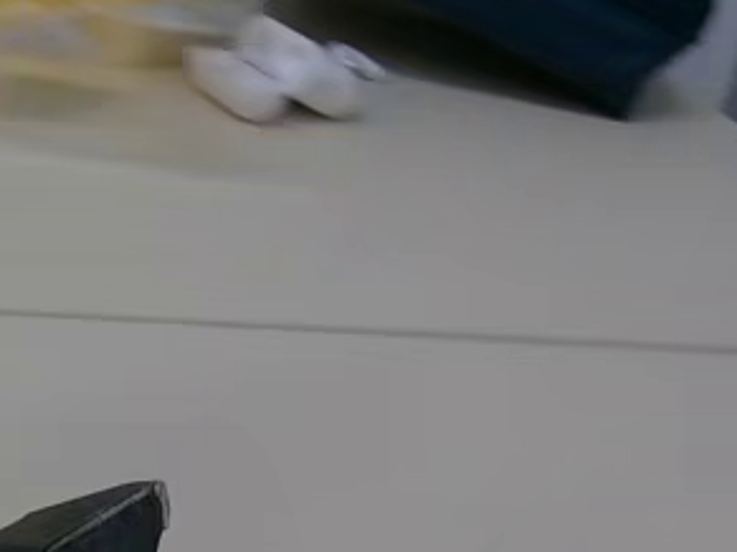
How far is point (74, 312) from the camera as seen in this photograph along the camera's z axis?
0.231 m

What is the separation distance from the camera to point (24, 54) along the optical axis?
335mm

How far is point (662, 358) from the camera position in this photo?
26.3cm

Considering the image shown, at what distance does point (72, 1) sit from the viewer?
0.342 m

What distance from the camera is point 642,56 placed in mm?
479

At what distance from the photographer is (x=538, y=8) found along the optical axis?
0.460 m

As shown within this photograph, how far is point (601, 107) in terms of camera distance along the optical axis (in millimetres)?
496
